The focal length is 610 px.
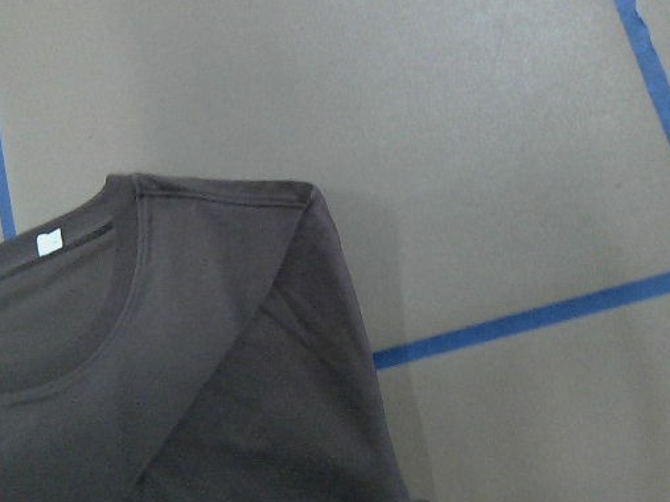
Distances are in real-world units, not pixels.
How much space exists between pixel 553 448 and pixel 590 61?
0.653 ft

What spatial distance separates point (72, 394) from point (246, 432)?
0.119 metres

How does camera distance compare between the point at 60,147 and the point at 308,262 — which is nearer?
the point at 308,262

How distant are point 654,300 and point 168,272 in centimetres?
26.5

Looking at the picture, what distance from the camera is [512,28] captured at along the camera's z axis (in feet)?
1.104

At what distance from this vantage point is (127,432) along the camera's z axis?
36.2 centimetres

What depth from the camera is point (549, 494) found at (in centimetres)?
30.1

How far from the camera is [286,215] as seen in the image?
1.153ft

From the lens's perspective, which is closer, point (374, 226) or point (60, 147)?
point (374, 226)

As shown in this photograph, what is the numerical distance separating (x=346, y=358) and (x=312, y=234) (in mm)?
72

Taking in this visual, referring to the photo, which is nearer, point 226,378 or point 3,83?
point 226,378

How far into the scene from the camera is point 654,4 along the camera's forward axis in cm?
31.9

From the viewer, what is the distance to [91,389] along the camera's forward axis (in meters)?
0.372

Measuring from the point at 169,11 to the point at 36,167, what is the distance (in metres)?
0.137

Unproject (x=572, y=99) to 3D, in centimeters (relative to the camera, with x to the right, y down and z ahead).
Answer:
(12.4, -7.9, 32.3)

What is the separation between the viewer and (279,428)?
0.338 meters

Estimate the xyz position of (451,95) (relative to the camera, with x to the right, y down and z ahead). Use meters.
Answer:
(0.064, -0.086, 0.340)

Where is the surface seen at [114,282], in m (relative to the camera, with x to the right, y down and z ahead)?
(-0.138, 0.019, 0.377)

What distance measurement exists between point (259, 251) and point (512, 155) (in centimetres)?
14.9

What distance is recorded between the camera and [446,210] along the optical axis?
1.091 feet

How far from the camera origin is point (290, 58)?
0.369 m
